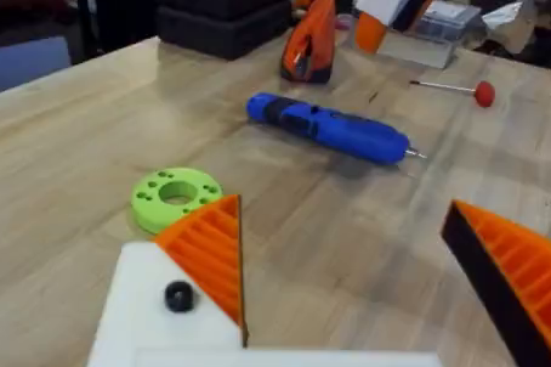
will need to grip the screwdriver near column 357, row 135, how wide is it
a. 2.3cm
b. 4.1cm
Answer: b
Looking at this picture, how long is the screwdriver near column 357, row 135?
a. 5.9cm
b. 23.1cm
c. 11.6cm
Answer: b
